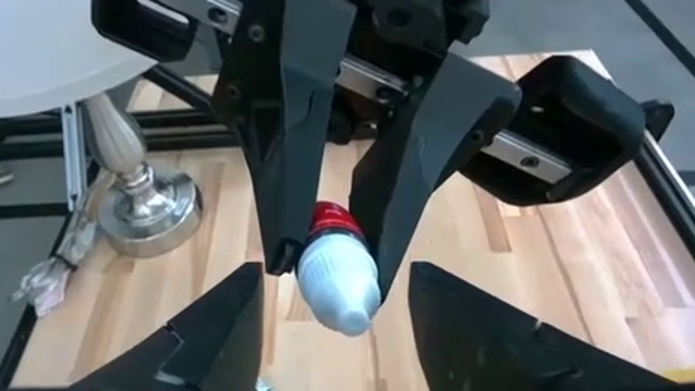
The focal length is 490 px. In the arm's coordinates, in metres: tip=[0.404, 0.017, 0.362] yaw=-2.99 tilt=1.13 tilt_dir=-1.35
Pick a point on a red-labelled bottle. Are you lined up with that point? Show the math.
Red-labelled bottle: at (337, 273)
Where the gripper would land if lowered vertically: (345, 287)
Error right in the picture ≈ 0.000 m
Error up in the picture ≈ -0.003 m
Picture right, in the arm's axes = (cos(yaw), sin(yaw)) = (cos(-2.99), sin(-2.99)) = (-0.989, -0.151)
Picture up, in the arm's axes = (-sin(yaw), cos(yaw)) = (0.151, -0.989)
Move = error right * picture right + error up * picture up = 0.000 * (-0.989, -0.151) + (-0.003) * (0.151, -0.989) = (0.000, 0.003) m
Goal = tip + move = (0.404, 0.017) + (0.000, 0.003) = (0.404, 0.020) m
Length of the move = sqrt(0.000^2 + 0.003^2) = 0.003 m
Lined up (within 0.02 m)? 0.003 < 0.02, so yes
